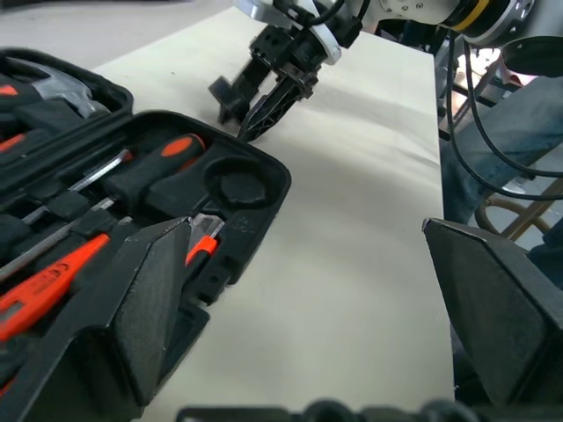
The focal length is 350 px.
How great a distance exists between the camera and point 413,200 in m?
0.302

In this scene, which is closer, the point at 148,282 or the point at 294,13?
the point at 148,282

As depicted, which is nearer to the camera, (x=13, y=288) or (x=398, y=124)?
(x=13, y=288)

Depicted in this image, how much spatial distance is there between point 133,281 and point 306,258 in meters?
0.168

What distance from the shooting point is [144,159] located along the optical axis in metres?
0.244

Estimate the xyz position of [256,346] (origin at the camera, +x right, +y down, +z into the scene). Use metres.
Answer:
(-0.013, 0.069, 0.178)

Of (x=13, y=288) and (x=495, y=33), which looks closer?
(x=13, y=288)

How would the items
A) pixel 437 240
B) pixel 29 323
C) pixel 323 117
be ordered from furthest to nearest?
pixel 323 117
pixel 29 323
pixel 437 240

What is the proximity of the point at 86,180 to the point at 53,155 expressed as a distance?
0.027 metres

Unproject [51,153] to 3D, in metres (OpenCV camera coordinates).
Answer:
(-0.151, -0.039, 0.226)

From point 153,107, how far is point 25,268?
167 mm

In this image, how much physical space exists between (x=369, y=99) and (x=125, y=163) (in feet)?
0.987

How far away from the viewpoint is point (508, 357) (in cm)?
6.7

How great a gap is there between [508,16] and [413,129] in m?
0.151

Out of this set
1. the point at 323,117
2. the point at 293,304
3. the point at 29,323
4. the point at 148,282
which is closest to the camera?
the point at 148,282

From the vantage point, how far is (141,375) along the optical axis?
6.8 cm

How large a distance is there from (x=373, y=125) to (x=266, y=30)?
0.169 meters

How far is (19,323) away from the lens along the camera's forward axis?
0.148 m

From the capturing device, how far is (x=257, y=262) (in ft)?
0.709

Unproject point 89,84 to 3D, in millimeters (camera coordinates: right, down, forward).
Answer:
(-163, -109, 291)

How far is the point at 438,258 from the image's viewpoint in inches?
3.78

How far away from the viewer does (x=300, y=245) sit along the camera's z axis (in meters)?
0.232

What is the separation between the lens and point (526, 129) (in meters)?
0.832
